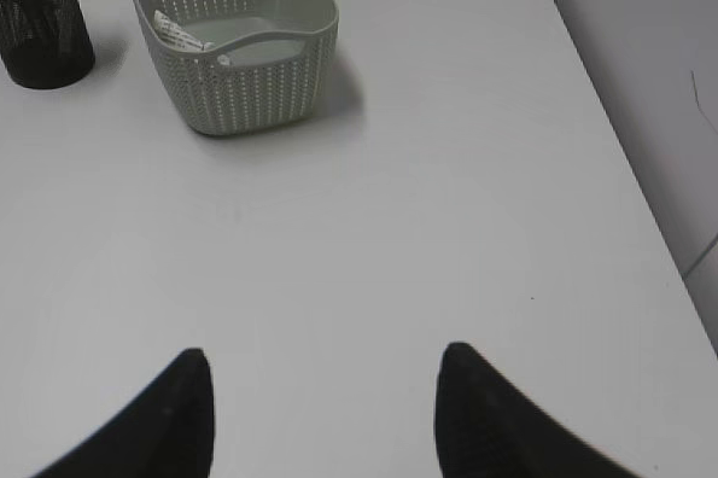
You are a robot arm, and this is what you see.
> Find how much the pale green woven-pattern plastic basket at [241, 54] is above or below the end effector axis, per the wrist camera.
up 1.3 inches
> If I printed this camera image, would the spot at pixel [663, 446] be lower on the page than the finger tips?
yes
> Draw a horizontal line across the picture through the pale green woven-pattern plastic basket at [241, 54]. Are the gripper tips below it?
yes
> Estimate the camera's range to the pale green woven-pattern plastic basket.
18.1 inches
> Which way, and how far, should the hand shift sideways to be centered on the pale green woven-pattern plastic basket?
left 2.4 inches
